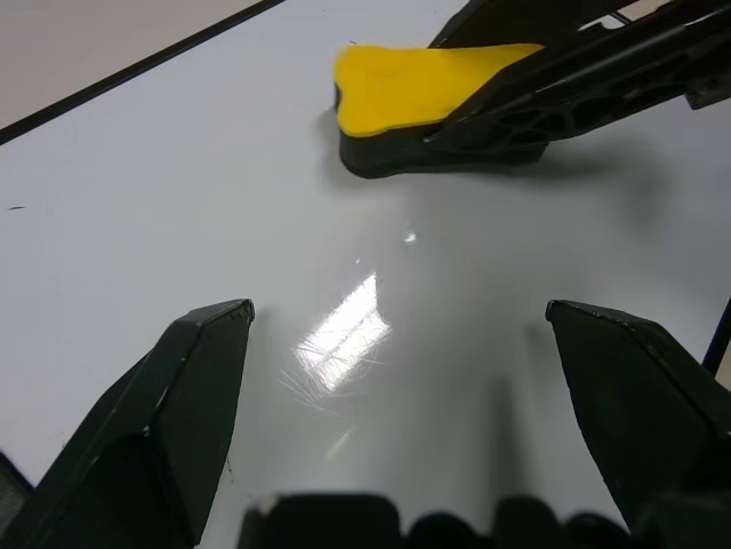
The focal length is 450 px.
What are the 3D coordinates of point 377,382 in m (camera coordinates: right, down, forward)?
(0.003, 0.027, 0.112)

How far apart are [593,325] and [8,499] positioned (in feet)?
0.398

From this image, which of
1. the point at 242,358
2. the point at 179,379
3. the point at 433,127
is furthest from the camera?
the point at 433,127

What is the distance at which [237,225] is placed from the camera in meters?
0.128

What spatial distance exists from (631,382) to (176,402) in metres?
0.071

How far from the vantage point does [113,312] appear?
0.112m

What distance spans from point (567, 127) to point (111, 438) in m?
0.122

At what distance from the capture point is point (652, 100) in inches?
4.41

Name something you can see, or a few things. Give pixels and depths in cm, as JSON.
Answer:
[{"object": "eraser", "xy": [424, 81], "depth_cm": 13.3}]

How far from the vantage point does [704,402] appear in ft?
0.201

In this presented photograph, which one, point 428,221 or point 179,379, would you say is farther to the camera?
point 428,221

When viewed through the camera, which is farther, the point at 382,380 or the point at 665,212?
the point at 665,212

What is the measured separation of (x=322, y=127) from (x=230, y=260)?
0.190 feet

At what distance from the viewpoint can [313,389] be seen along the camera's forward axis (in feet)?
0.360

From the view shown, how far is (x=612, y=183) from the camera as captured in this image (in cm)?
15.3

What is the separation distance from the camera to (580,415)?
8.9 cm

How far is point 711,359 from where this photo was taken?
0.130 m

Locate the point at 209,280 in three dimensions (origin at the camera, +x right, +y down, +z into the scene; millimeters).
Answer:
(-41, 1, 119)
